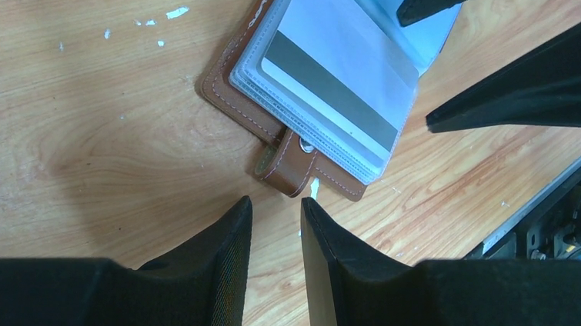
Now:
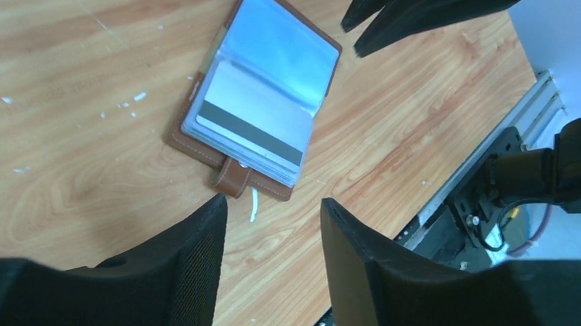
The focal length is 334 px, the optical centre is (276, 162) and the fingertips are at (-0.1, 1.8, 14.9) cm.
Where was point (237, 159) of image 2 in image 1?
[302, 137]
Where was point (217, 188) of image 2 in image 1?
[265, 179]
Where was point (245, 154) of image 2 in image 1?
[317, 130]
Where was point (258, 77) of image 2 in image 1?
[357, 0]
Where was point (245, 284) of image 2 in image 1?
[273, 315]
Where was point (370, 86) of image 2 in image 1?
[489, 66]
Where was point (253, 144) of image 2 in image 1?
[335, 114]
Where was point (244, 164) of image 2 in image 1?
[309, 147]
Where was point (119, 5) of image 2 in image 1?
out of view
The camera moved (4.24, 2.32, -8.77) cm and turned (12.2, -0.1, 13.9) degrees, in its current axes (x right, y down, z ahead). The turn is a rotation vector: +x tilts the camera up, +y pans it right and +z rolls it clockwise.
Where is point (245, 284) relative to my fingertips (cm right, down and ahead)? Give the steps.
Match in image 1: (273, 315)
Lens distortion: small
With the camera's turn undone = (273, 315) rotated by (-12.2, 0.1, -13.9) degrees = (324, 407)
Shift in y = 407 - 284 = 123 px
Pixels from centre = 407 - 162 = 245 px
Depth = (focal length · move down - pixels from centre · move ahead) / shift = (334 · 2.32 - 245 · (-8.77)) / 123 = (774.88 - (-2148.65)) / 123 = 2923.53 / 123 = 23.8 cm
Right of the camera = (x - centre x) · depth / focal length = (245 - 276) · 23.8 / 334 = -2.2 cm
Down from the camera = (y - centre y) · depth / focal length = (284 - 162) · 23.8 / 334 = 8.7 cm
From the fingertips = (right, down, depth) - fingertips = (-2.2, 8.7, 23.8) - (-0.1, 1.8, 14.9) = (-2.1, 6.9, 8.9) cm
Between the fingers? no
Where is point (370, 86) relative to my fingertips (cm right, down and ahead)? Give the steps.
Match in image 1: (489, 66)
Lens distortion: small
With the camera's turn undone = (489, 66) rotated by (-12.2, 0.1, -13.9) degrees = (459, 94)
Shift in x = 459 - 370 = 89 px
Pixels from centre = 459 - 276 = 183 px
Depth = (focal length · move right - pixels from centre · move ahead) / shift = (334 · 4.24 - 183 · (-8.77)) / 89 = (1416.16 - (-1604.91)) / 89 = 3021.07 / 89 = 33.9 cm
Right of the camera ≈ 9.7 cm
Down from the camera ≈ -7.8 cm
From the fingertips = (right, down, depth) - fingertips = (9.7, -7.8, 33.9) - (-0.1, 1.8, 14.9) = (9.8, -9.6, 19.0) cm
Between the fingers? no
